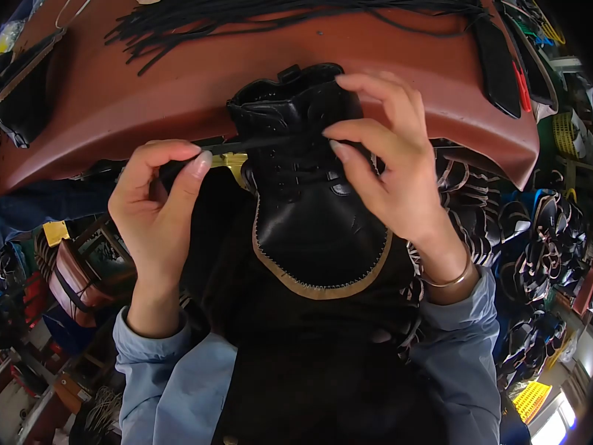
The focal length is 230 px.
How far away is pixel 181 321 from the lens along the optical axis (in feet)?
0.794

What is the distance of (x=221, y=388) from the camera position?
0.154 meters

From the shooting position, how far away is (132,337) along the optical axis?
6.88 inches

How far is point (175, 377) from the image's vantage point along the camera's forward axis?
15.3cm

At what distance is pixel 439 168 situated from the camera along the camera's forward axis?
623 mm

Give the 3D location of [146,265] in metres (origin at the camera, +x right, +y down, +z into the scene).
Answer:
(-0.102, 0.029, 0.130)

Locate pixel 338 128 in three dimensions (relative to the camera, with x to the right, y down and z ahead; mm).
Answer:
(30, -65, 148)

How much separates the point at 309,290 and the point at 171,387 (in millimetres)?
198

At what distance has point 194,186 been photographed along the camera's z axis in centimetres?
14.0

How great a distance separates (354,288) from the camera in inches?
10.31

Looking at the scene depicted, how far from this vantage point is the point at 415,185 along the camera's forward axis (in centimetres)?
13.1

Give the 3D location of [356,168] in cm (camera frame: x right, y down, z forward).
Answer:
(4.2, -3.8, 15.4)

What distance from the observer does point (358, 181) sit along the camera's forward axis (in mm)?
156
